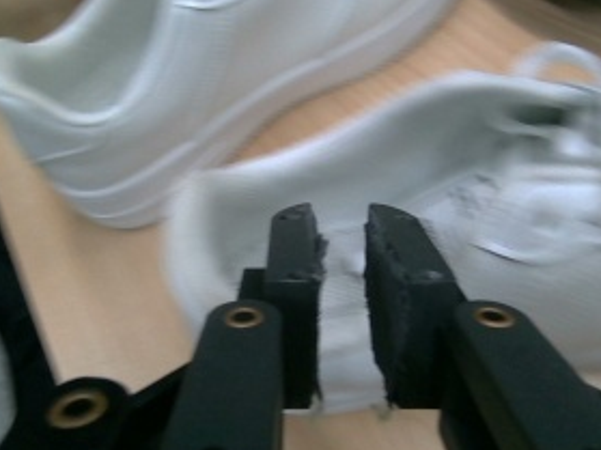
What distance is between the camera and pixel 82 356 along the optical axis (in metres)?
0.23

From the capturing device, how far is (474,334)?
67 millimetres

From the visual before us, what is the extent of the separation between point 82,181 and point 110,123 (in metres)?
0.04

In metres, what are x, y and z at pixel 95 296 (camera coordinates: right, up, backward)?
(-0.108, -0.037, -0.248)

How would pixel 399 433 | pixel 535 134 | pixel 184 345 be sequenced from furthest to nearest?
pixel 184 345 > pixel 399 433 > pixel 535 134

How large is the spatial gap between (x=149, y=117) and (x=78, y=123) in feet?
0.10

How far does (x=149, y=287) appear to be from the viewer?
9.60 inches

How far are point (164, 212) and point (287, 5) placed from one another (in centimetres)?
12.5

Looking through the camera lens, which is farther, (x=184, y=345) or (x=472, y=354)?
(x=184, y=345)

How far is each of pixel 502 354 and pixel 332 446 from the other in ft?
0.50

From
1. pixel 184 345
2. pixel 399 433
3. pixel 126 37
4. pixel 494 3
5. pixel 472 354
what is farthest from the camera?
pixel 494 3

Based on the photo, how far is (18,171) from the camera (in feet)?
0.98

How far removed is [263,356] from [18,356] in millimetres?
251

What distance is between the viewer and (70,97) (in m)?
0.24

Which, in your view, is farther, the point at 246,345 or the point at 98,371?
the point at 98,371

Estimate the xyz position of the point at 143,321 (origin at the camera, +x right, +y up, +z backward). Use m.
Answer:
(-0.079, -0.049, -0.236)

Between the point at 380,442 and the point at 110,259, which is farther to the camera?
the point at 110,259

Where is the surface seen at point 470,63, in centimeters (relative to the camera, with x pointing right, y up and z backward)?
(9.8, 9.3, -26.8)

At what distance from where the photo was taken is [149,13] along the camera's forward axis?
0.810 feet

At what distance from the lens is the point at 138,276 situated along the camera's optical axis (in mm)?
248

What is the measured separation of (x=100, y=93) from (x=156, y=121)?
67 millimetres

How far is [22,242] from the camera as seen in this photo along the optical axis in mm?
272

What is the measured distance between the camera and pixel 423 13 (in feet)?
0.87
